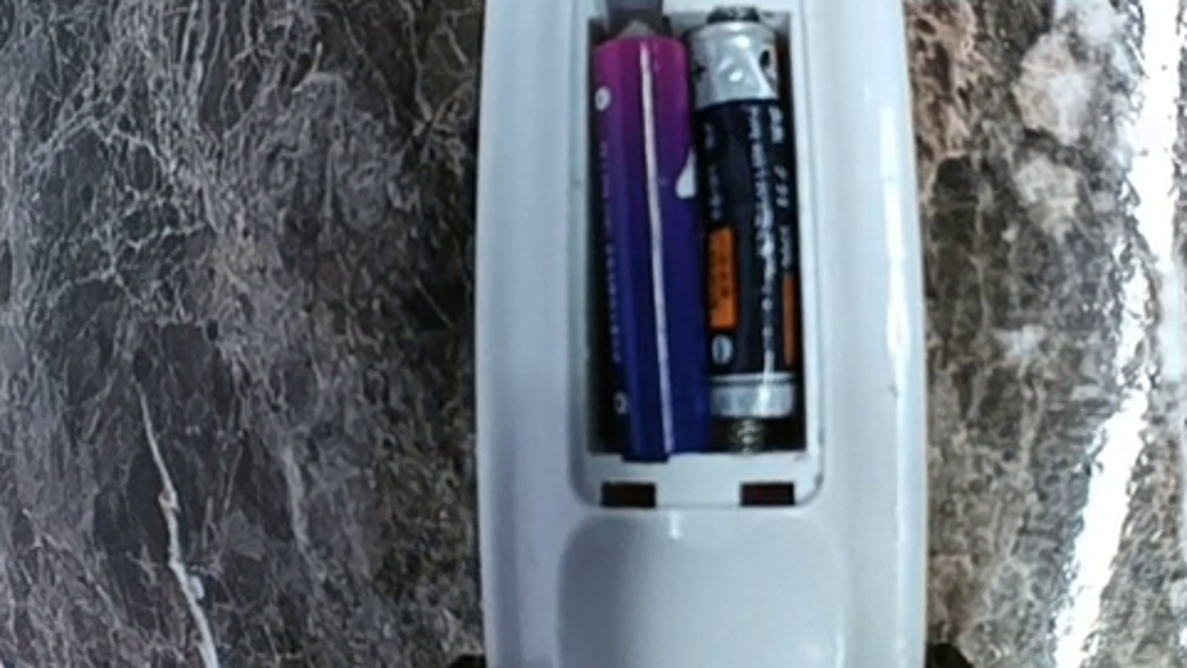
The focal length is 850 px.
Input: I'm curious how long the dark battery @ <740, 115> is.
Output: About 45 mm
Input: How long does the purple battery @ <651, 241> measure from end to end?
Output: About 43 mm
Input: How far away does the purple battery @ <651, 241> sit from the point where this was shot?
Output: About 83 mm
